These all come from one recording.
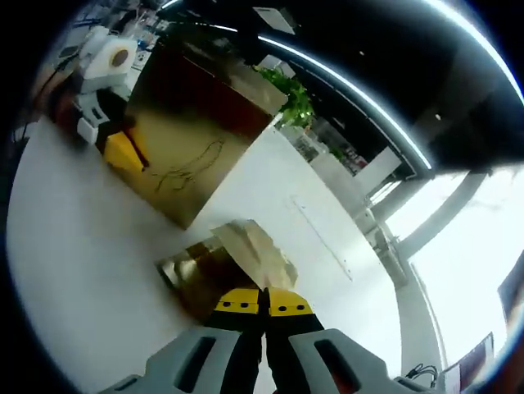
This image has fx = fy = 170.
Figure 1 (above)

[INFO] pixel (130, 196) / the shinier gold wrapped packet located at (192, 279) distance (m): 0.11
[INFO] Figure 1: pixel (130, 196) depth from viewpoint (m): 0.14
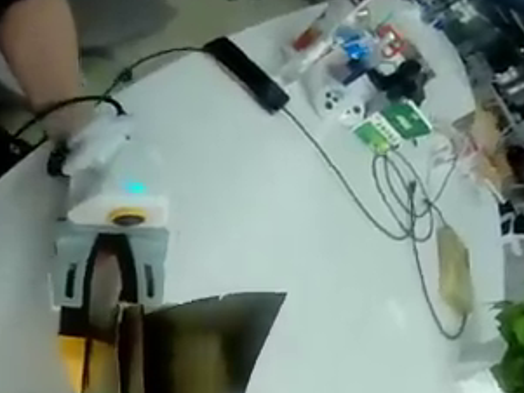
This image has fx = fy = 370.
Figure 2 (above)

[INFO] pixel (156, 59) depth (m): 1.67
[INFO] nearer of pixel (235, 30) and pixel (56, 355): pixel (56, 355)
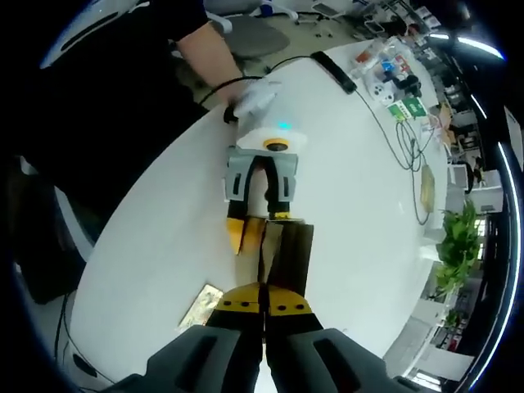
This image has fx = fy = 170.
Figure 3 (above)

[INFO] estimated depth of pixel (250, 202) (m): 0.28
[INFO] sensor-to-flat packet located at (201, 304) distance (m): 0.24
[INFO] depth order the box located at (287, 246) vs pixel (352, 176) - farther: pixel (352, 176)
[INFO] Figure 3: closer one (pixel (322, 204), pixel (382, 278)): pixel (322, 204)
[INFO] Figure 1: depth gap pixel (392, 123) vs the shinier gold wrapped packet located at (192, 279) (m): 2.87
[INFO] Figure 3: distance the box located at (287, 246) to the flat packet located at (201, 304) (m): 0.22
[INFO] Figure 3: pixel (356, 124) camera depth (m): 0.39
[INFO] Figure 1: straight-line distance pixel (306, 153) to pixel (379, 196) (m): 3.21
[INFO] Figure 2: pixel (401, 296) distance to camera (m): 0.62
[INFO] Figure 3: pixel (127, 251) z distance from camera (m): 0.20
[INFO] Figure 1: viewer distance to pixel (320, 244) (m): 0.41
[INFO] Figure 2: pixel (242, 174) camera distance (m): 0.49
